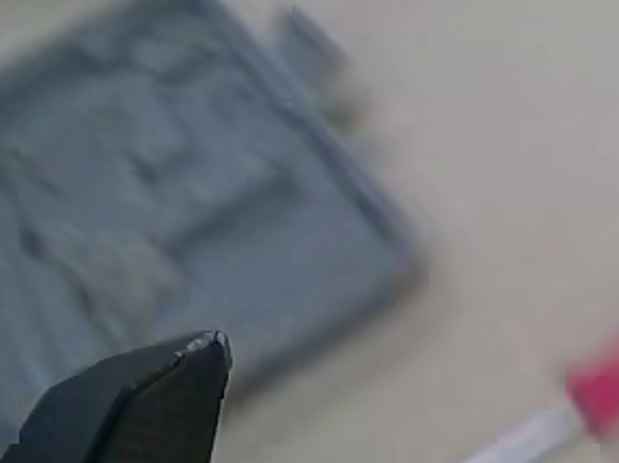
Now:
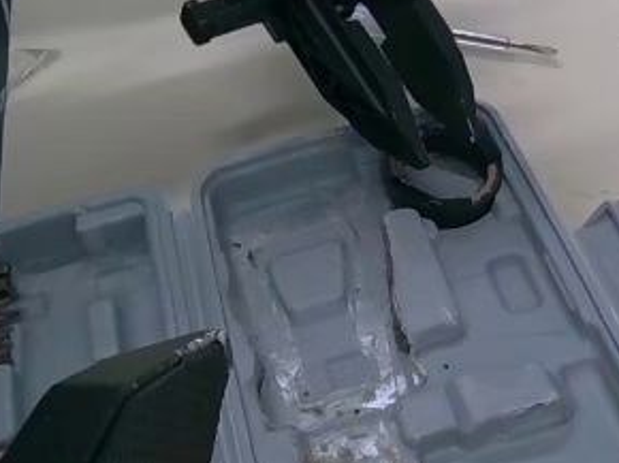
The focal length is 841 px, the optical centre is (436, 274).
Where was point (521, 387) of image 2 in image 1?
[248, 174]
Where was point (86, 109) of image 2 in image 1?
out of view
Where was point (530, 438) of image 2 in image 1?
[260, 211]
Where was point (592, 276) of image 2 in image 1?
[291, 78]
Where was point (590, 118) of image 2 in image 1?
out of view
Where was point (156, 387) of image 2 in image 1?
on the gripper
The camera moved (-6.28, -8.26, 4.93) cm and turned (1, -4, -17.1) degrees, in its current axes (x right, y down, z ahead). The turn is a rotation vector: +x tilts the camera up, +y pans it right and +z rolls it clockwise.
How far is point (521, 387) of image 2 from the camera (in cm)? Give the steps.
In image 1: (248, 174)
Lens distortion: small
With the camera's turn undone = (248, 174) rotated by (-1, 4, 17.1) degrees = (343, 148)
Parallax in y = 148 - 387 = -239 px
Pixels from centre = 148 - 274 = -126 px
Depth = (focal length * move down - pixels from centre * move ahead) / parallax = (841 * (-8.26) - (-126) * 4.93) / (-239) = (-6946.66 - (-621.18)) / (-239) = -6325.48 / (-239) = 26.5 cm
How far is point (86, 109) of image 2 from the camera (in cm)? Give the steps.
In image 1: out of view, so can't triangulate
Depth by eye ~ 37.7 cm
